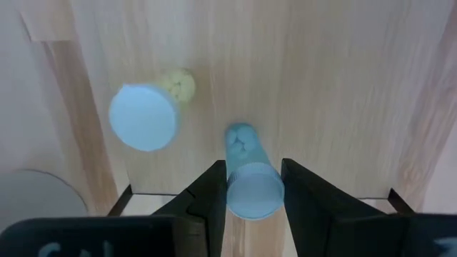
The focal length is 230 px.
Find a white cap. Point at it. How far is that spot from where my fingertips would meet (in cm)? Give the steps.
Where the fingertips would meet: pixel (252, 171), depth ~ 11.0 cm
White cap: pixel (143, 108), depth ~ 8.5 cm
Ahead = object depth - fingertip depth = 8.5 - 11.0 = -2.5 cm
Right of the fingertips ~ -4.2 cm
Down from the fingertips ~ -2.7 cm
Straight-line distance = sqrt(ahead**2 + right**2 + down**2) = sqrt((-2.5)**2 + (-4.2)**2 + (-2.7)**2) = 5.6 cm
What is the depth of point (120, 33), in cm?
13.2
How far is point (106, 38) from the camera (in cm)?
13.4
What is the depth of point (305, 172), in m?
0.090
